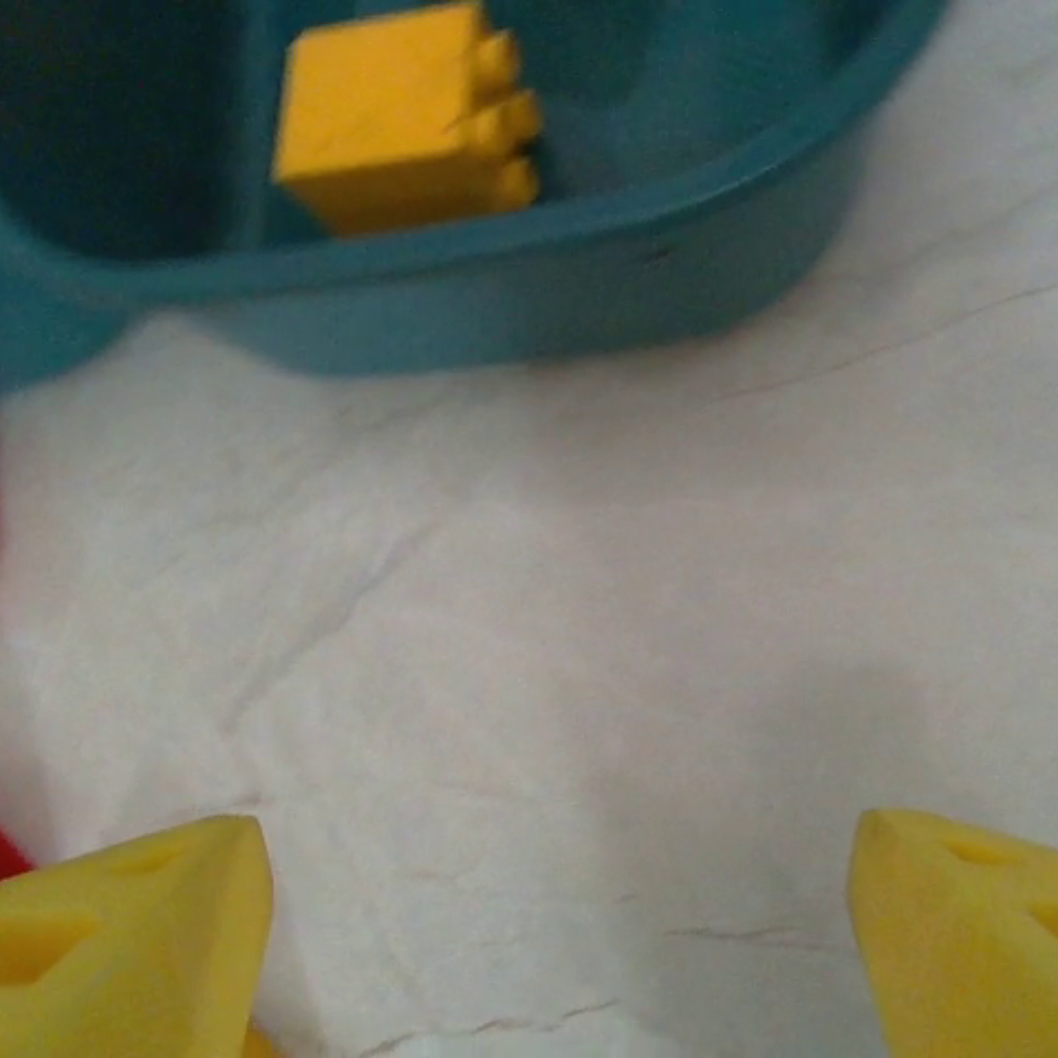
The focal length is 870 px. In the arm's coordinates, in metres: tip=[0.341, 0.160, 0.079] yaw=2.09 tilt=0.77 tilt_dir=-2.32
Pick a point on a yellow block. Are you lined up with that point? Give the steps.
Yellow block: at (408, 115)
Where the gripper would land if it went straight down: (660, 821)
Gap right in the image ≈ -0.034 m
Gap up in the image ≈ 0.126 m
Image right, in the arm's axes = (cos(yaw), sin(yaw)) = (cos(2.09), sin(2.09)) = (-0.496, 0.868)
Image up, in the arm's axes = (-sin(yaw), cos(yaw)) = (-0.868, -0.496)
Move = gap right × image right + gap up × image up = -0.034 × (-0.496, 0.868) + 0.126 × (-0.868, -0.496) = (-0.093, -0.092) m
Goal = tip + move = (0.341, 0.160) + (-0.093, -0.092) = (0.248, 0.068) m
Length of the move = √((-0.093)² + (-0.092)²) = 0.131 m
Lined up (within 0.02 m)? 0.131 ≥ 0.02, so no
